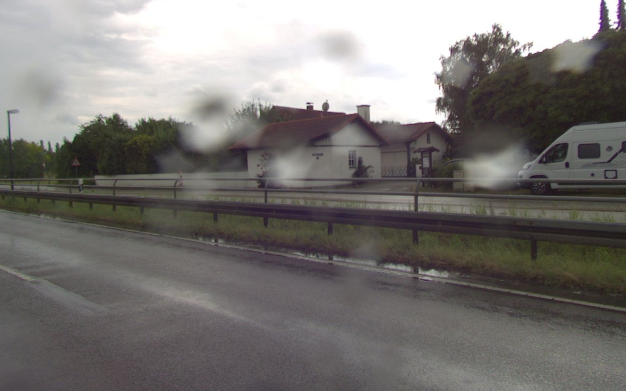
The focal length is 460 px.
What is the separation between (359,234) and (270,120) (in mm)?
29399

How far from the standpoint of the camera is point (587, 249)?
287 inches

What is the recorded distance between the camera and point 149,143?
37.7 meters

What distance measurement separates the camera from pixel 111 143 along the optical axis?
39.7 meters

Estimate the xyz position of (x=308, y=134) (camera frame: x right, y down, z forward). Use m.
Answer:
(-0.34, -4.00, 30.68)

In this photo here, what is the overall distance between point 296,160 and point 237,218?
17338 mm

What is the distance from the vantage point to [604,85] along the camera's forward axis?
18.4 metres

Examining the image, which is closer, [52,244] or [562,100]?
[52,244]

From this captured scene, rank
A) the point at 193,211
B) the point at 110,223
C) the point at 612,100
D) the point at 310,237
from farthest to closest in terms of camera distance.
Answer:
the point at 612,100, the point at 110,223, the point at 193,211, the point at 310,237

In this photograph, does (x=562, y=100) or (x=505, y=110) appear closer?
(x=562, y=100)

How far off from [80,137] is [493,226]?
51.5m

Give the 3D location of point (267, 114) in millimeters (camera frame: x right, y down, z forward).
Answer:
(-3710, -6454, 37602)

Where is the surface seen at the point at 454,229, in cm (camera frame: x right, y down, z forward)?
(223, 52, 727)

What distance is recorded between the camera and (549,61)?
20421 mm

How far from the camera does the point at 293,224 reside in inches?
447

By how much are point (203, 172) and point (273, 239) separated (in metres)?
26.7

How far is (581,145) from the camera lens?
54.7 ft

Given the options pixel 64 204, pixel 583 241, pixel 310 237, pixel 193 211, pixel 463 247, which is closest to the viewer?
pixel 583 241

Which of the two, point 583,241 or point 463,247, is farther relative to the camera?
point 463,247

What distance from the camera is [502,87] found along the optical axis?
21495mm

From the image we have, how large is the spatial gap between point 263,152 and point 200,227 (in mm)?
20575

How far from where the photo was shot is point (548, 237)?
6.30 metres

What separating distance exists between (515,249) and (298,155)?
2270 centimetres
